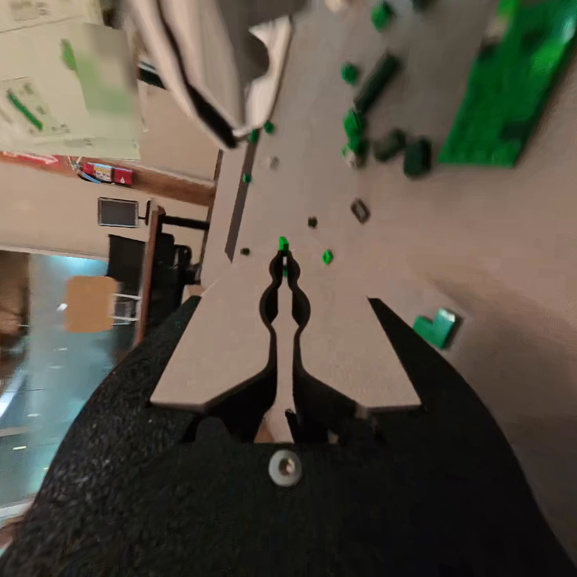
- sensor-to-point at (420, 194) distance: 6 inches
- the point at (347, 420) observed depth: 3 inches
- the point at (17, 206) rearward offset from the point at (519, 43): 108 inches
- the point at (193, 271) depth estimate: 93 inches
